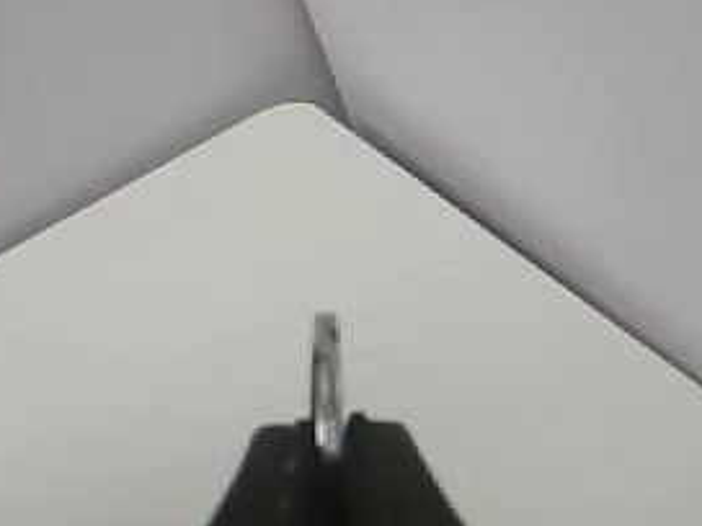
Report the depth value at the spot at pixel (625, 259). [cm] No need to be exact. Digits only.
47
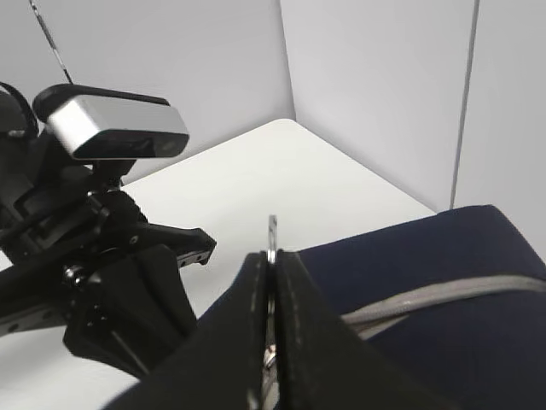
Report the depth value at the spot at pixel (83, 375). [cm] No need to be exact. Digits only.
45
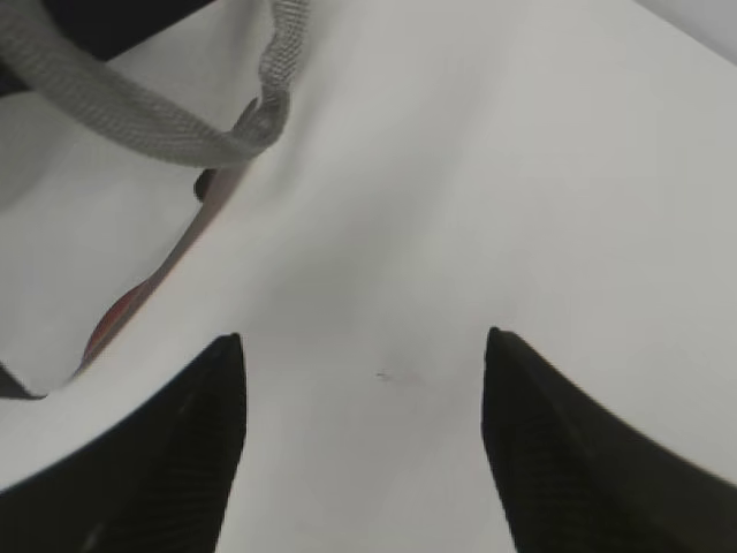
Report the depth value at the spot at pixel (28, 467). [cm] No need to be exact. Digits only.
23
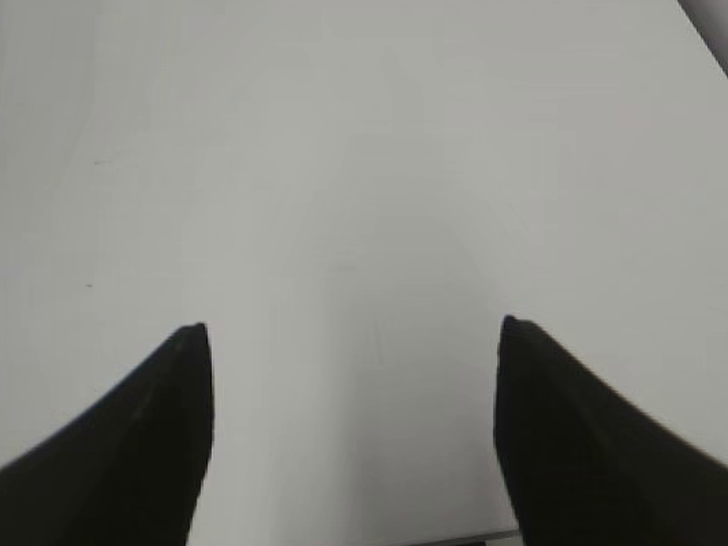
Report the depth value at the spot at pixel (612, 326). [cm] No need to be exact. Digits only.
36
